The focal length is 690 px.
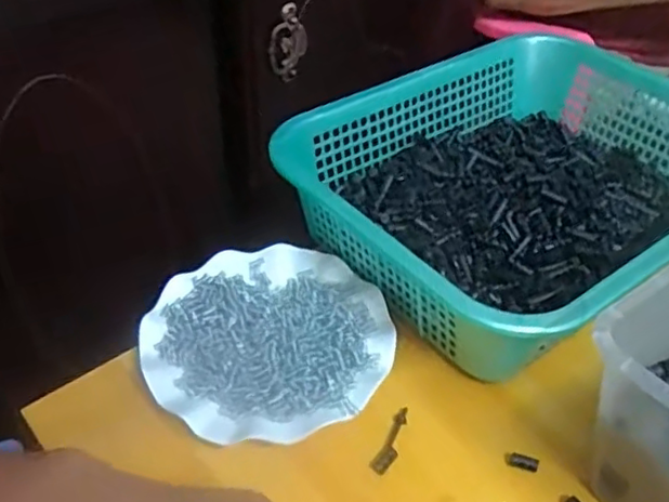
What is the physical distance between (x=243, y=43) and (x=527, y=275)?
0.434 m

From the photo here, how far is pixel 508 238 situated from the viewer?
575 millimetres

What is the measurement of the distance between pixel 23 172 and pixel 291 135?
0.369m

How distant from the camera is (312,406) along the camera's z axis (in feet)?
1.544

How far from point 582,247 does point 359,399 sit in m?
0.225

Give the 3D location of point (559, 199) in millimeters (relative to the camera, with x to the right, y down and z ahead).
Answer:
(196, -45, 605)

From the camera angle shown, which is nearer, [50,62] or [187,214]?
[50,62]

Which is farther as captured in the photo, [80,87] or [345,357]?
[80,87]

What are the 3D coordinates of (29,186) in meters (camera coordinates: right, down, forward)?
(-0.350, -0.074, 0.796)

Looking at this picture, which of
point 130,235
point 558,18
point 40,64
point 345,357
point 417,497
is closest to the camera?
point 417,497

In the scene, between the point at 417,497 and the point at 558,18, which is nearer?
the point at 417,497

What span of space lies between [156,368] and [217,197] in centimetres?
48.2

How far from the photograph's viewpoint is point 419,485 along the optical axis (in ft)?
1.483

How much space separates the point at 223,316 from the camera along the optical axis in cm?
52.2

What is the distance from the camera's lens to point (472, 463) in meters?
0.466

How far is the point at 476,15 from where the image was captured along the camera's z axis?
3.300 ft

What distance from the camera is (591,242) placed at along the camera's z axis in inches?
22.08

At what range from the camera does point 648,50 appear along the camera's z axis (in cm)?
110.3

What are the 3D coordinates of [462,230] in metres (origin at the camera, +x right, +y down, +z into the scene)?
(0.107, -0.017, 0.575)

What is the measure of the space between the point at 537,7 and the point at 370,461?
0.795m

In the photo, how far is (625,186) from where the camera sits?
2.202 feet

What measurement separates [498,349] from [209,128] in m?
0.517

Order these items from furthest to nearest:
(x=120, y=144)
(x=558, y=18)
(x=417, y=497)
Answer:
(x=558, y=18) > (x=120, y=144) > (x=417, y=497)
